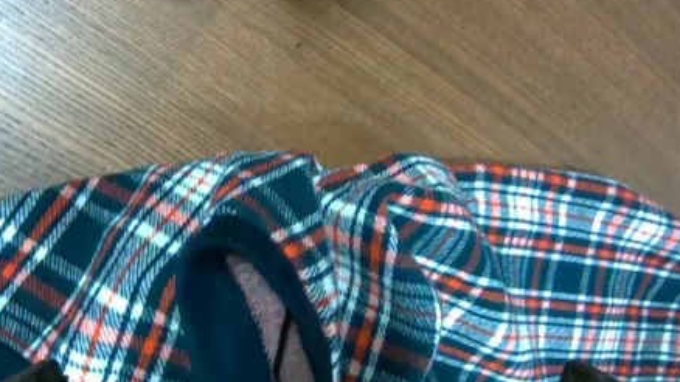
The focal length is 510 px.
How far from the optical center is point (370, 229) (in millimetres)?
196

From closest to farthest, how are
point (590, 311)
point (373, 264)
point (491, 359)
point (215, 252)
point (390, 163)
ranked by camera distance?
point (215, 252) → point (373, 264) → point (390, 163) → point (491, 359) → point (590, 311)

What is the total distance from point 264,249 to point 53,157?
0.114m

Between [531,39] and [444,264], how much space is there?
0.155m

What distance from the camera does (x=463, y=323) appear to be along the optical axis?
0.253 meters

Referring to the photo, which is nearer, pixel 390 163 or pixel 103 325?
pixel 103 325

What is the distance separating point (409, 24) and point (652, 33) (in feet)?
0.590

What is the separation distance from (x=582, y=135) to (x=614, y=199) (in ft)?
0.142

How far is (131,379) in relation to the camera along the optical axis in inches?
6.90

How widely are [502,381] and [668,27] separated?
0.257 m

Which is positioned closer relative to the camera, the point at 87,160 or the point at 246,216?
the point at 246,216

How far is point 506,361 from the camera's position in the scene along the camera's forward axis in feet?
0.879

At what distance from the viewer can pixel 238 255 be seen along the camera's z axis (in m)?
0.169

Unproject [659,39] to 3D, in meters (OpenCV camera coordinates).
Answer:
(0.209, -0.099, 0.341)

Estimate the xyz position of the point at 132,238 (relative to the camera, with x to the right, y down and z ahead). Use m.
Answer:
(-0.078, 0.018, 0.185)

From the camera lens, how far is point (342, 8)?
10.22 inches

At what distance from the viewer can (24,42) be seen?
0.207 metres

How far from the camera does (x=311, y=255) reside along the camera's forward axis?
6.94 inches

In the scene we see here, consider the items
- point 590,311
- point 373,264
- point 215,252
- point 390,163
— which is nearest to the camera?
point 215,252

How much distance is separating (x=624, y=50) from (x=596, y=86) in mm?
33

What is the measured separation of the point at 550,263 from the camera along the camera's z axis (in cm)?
30.5

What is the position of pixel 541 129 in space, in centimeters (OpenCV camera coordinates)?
(12.0, -3.6, 30.8)

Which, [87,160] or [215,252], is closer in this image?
[215,252]
